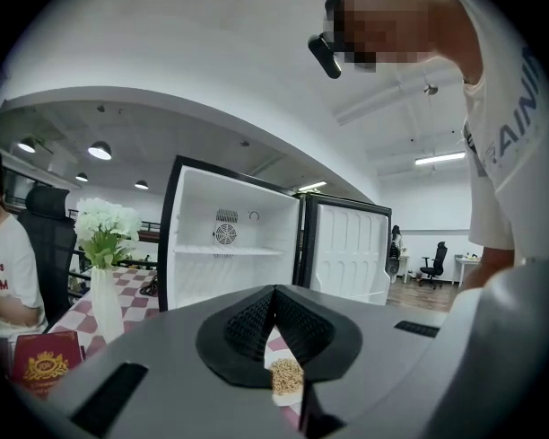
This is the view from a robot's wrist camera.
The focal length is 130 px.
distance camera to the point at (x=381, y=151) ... 275.5 centimeters
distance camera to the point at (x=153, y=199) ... 415.9 centimeters
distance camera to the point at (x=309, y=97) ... 184.3 centimeters
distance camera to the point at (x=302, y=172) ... 402.1 centimeters
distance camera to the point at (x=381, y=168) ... 336.9 centimeters
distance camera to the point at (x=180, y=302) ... 35.4 centimeters
